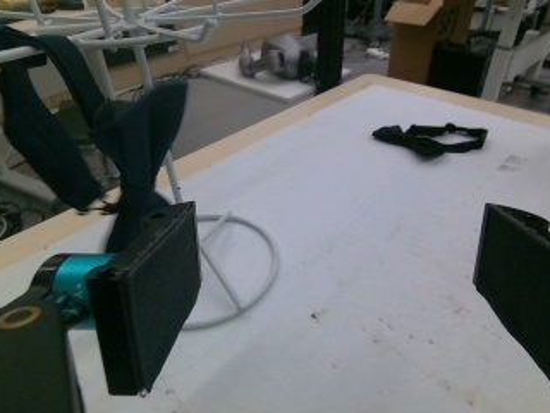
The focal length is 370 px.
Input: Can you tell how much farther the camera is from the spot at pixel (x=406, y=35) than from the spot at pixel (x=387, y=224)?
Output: ~67.9 inches
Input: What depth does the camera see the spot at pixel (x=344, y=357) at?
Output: ~10.4 inches
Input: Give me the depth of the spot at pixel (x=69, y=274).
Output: ~3.1 inches
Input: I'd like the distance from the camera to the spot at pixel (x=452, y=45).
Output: ~78.9 inches
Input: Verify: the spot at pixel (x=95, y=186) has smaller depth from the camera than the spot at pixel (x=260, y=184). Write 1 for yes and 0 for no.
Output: 1
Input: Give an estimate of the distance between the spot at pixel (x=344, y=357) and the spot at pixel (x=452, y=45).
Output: ~87.4 inches
